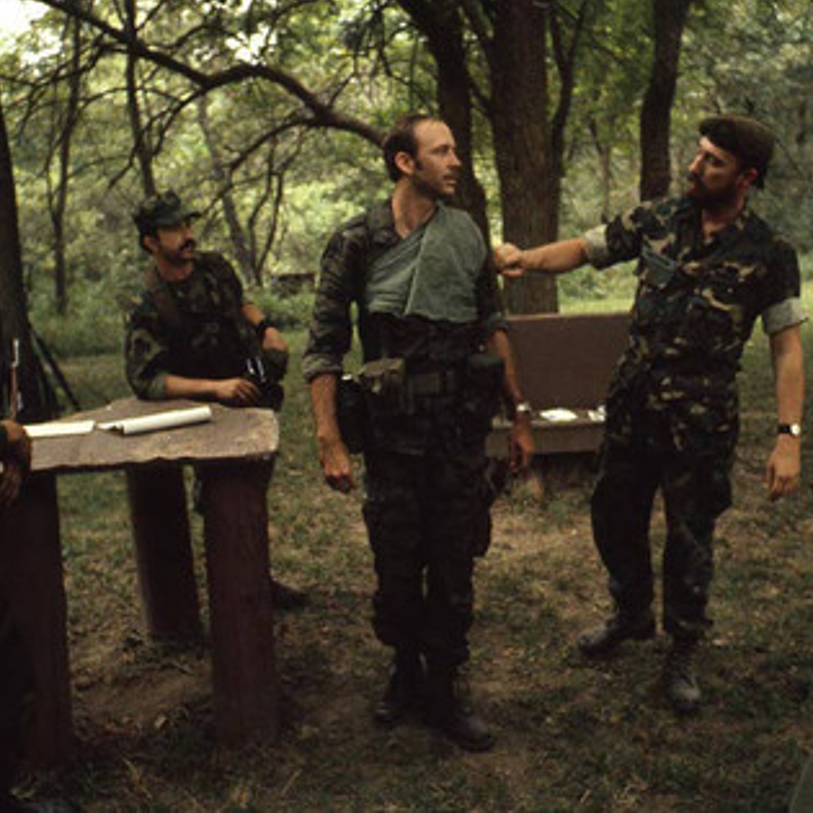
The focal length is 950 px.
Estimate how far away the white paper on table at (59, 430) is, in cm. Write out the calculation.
Edge pixels: (25, 432), (95, 427)
Actual size ≈ 28.5 cm
Size in the image = √((95 − 25)² + (432 − 427)²) = 70 px
Distance = focal length × actual size / size in the image = 950 × 28.5 / 70 = 386.8 cm
